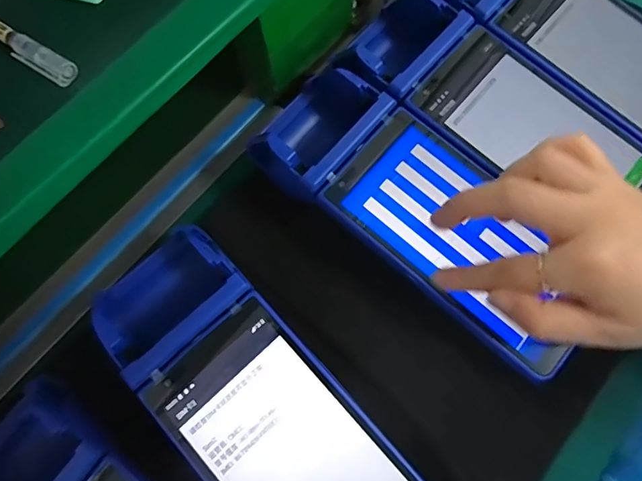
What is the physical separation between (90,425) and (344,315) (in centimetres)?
15.0

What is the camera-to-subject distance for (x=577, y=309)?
0.718ft

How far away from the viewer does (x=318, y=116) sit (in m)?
0.329

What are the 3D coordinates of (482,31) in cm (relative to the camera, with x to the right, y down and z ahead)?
(10.5, -13.7, 30.0)

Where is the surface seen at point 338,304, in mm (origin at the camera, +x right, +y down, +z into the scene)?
(11, 40, 294)

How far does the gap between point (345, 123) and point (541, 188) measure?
15.9cm

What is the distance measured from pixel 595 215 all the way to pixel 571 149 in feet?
0.120

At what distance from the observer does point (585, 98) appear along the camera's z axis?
29.5cm

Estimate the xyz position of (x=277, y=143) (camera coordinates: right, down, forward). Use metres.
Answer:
(-0.026, -0.057, 0.271)

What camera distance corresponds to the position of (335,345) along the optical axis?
0.284 meters

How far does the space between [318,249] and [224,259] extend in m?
0.072

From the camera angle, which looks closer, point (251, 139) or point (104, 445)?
point (104, 445)

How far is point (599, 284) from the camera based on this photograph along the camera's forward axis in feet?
0.684

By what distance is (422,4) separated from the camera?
1.016 ft

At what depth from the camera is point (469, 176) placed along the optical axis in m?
0.280

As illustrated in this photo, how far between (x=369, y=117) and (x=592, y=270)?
0.473 feet

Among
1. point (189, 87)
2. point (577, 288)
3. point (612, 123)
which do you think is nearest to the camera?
point (577, 288)

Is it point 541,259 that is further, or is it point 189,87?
point 189,87

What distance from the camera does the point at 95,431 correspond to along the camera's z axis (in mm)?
236

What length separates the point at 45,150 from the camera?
0.344 meters

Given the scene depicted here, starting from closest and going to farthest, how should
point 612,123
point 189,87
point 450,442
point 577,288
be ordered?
point 577,288
point 450,442
point 612,123
point 189,87

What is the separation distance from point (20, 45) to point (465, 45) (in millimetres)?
266
